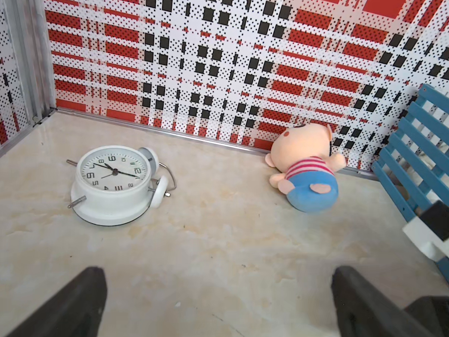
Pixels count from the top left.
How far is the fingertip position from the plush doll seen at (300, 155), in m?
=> About 0.393 m from the plush doll seen at (300, 155).
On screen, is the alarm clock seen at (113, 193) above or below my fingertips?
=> The alarm clock seen at (113, 193) appears above the fingertips in the picture.
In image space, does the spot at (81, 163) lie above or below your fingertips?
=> The spot at (81, 163) appears above the fingertips in the photo.
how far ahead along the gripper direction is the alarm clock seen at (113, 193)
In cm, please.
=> 19.9 cm along the approach axis.
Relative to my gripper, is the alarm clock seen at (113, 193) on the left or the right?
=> Left, judging by the image.
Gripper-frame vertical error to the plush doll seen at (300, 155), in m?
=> The TCP, moving up or down in the tool frame to center on the plush doll seen at (300, 155), needs to go 0.142 m down.
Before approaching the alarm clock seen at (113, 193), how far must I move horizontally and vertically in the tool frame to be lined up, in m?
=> To line the gripper up with the alarm clock seen at (113, 193) in its own frame, it should move 0.132 m to the left and 0.119 m down.
